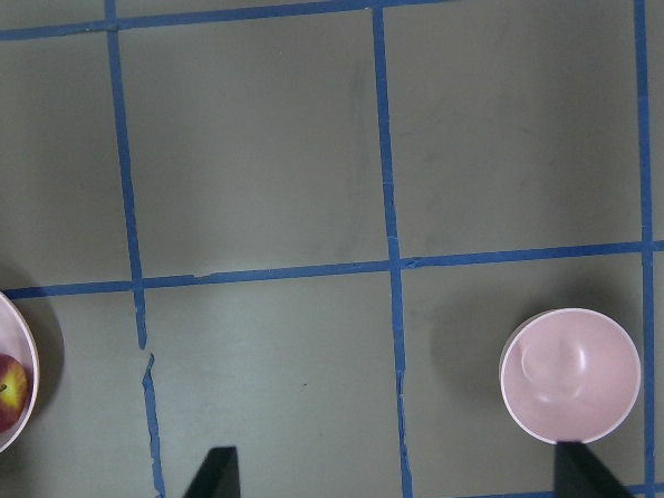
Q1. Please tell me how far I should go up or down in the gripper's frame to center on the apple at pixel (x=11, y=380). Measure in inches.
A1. 2.9 down

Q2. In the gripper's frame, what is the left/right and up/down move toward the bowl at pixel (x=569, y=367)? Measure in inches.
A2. 7.4 right and 2.7 down

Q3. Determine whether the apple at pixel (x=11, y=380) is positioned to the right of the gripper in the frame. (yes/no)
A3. No

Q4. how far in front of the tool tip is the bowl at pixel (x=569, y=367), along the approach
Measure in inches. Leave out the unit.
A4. 12.8

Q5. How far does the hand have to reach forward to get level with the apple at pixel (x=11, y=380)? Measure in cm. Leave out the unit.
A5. 29.8

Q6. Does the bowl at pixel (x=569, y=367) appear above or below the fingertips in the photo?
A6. Above

